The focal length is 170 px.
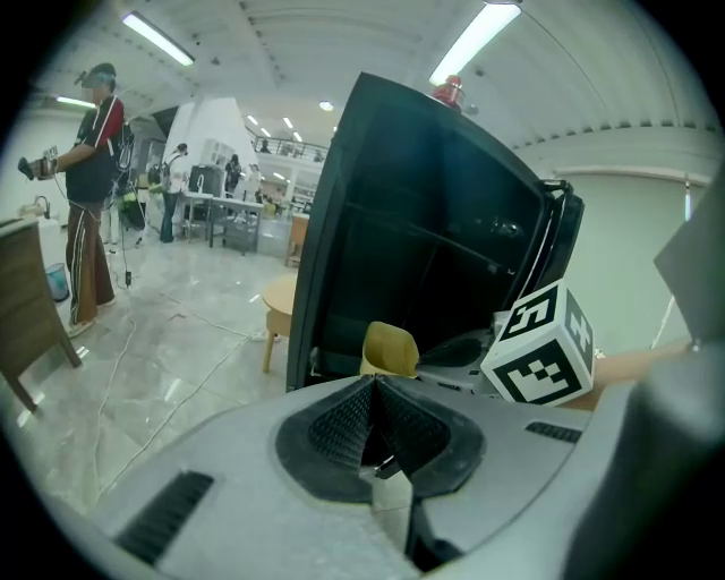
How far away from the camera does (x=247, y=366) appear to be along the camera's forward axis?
2.639 ft

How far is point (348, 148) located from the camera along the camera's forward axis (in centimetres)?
16.0

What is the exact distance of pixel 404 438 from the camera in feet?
0.24

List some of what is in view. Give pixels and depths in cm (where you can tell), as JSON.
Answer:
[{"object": "fridge", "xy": [431, 227]}, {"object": "round wooden stool", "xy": [280, 300], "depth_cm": 73.4}, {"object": "container", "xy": [390, 349]}]

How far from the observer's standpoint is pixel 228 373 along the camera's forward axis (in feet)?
2.34

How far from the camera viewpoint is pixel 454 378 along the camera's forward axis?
0.529 feet

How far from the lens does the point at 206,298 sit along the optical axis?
114.6cm

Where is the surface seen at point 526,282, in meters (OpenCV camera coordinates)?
(0.293, -0.013, 0.248)

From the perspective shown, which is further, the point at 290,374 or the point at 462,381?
the point at 290,374

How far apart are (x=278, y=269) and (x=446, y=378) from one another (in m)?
2.39

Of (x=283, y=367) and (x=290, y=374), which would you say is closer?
(x=290, y=374)

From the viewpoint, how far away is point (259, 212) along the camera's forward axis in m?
2.23

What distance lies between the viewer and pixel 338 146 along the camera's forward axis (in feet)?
0.52

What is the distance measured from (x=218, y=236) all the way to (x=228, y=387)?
8.872 ft

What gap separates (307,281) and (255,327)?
1161 mm

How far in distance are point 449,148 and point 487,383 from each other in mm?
293

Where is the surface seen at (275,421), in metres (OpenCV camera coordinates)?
(-0.036, 0.053, 0.053)

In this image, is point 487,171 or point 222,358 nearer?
point 487,171
